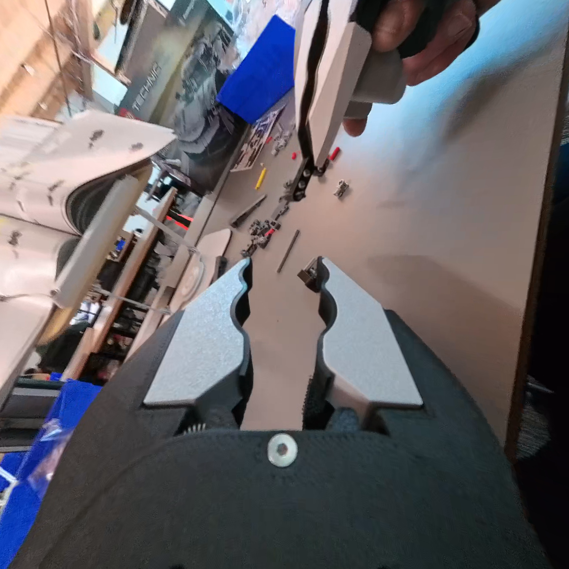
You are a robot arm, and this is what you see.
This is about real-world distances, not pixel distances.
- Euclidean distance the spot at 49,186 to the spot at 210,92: 0.493 m
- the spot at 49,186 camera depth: 0.321 m
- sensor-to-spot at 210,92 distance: 0.624 m
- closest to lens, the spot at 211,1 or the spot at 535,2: The spot at 535,2
